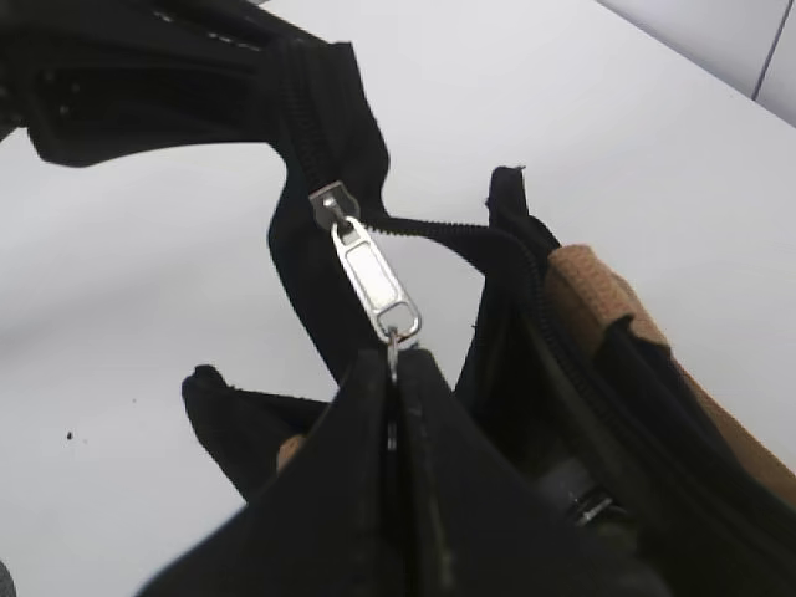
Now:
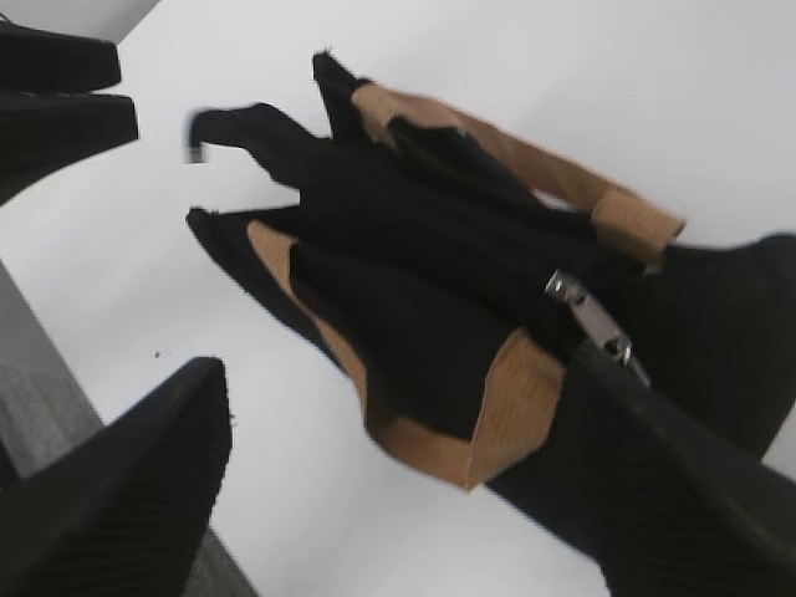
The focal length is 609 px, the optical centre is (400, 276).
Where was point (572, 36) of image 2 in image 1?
[711, 213]
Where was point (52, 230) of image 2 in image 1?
[5, 213]
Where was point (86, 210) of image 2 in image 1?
[54, 204]
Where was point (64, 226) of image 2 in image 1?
[20, 213]
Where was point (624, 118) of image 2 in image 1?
[764, 340]
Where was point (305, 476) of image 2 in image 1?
out of view
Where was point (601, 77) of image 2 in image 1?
[740, 276]
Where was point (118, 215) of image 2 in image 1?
[90, 224]
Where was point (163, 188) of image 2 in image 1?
[156, 211]
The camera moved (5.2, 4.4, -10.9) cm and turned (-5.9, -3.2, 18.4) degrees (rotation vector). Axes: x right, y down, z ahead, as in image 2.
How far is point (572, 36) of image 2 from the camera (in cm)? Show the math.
Same point in image 1: (711, 213)
Lens distortion: small
Corrected for the turn = (711, 213) rotated by (5.9, 3.2, -18.4) degrees = (715, 40)
Shift in x = 715 - 572 = 143 px
Pixels from centre = 715 - 400 = 315 px
Depth = (focal length · move right - pixels from centre · move ahead) / shift = (609 · 5.2 - 315 · (-10.9)) / 143 = (3166.8 - (-3433.5)) / 143 = 6600.3 / 143 = 46.2 cm
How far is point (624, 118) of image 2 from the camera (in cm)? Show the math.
Same point in image 1: (764, 340)
Lens distortion: small
Corrected for the turn = (764, 340) rotated by (5.9, 3.2, -18.4) degrees = (805, 151)
Shift in x = 805 - 624 = 181 px
Pixels from centre = 805 - 400 = 405 px
Depth = (focal length · move right - pixels from centre · move ahead) / shift = (609 · 5.2 - 405 · (-10.9)) / 181 = (3166.8 - (-4414.5)) / 181 = 7581.3 / 181 = 41.9 cm
